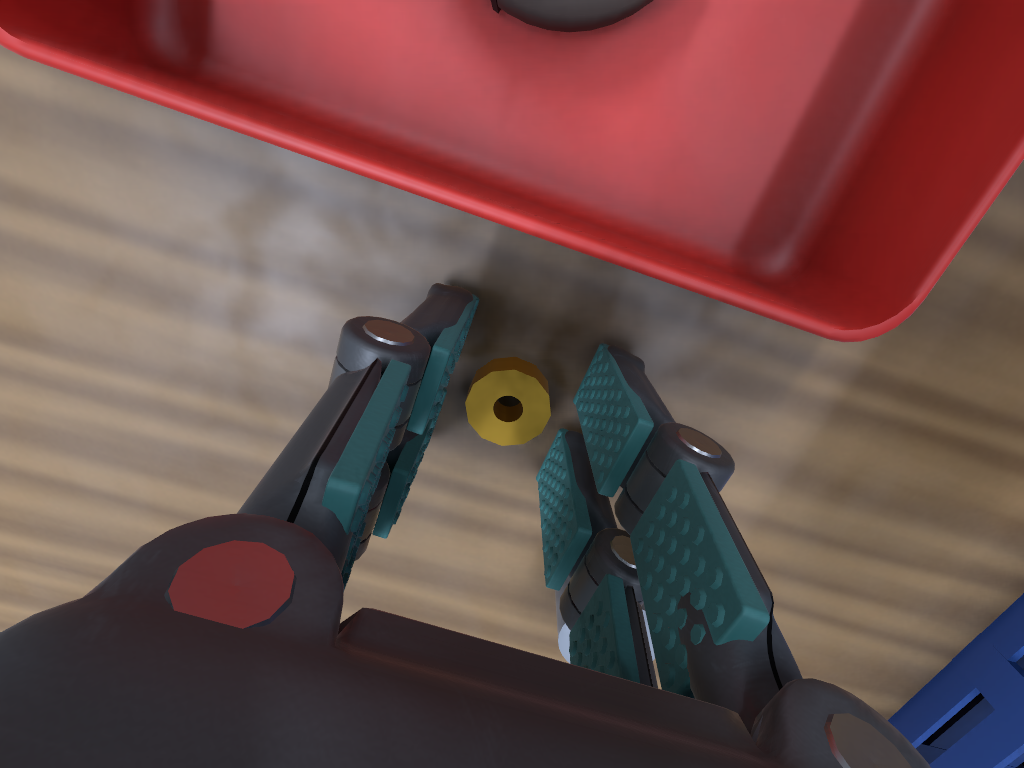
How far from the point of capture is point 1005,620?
6.95 inches

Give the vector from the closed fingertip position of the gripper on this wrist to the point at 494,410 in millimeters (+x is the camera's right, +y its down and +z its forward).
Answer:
(-4, -3, 12)

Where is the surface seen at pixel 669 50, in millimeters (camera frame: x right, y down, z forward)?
(35, -74, 107)

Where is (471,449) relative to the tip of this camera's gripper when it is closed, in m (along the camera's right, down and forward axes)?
(-0.012, 0.011, 0.027)

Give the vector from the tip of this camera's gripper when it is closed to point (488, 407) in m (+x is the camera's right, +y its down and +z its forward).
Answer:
(-0.006, -0.004, 0.009)

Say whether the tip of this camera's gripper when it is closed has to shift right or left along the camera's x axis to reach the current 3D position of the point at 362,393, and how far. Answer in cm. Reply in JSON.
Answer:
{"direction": "left", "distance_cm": 2.0}

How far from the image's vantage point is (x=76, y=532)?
17.6 cm

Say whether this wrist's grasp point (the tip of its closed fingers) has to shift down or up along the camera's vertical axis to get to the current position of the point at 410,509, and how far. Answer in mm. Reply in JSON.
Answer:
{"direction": "down", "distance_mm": 33}

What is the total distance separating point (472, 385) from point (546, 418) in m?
0.024

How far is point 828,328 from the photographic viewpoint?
9.0cm

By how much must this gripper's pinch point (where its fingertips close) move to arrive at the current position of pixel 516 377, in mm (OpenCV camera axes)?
(2, -12, 5)

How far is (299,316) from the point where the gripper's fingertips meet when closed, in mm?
69

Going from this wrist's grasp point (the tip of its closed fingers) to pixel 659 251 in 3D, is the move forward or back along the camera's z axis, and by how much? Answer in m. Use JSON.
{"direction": "back", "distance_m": 0.017}

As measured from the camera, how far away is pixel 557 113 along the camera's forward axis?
11.2 centimetres

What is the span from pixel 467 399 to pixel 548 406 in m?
0.023

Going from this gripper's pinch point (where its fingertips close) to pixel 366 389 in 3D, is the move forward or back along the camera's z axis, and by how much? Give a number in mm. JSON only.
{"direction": "back", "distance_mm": 60}

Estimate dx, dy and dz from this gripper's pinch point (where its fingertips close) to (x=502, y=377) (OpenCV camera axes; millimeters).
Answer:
(-2, -12, 5)

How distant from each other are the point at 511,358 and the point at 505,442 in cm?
2.5

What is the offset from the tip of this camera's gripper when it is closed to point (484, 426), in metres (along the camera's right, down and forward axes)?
(-0.007, 0.002, 0.012)

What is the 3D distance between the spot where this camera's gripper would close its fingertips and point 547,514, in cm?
2.8
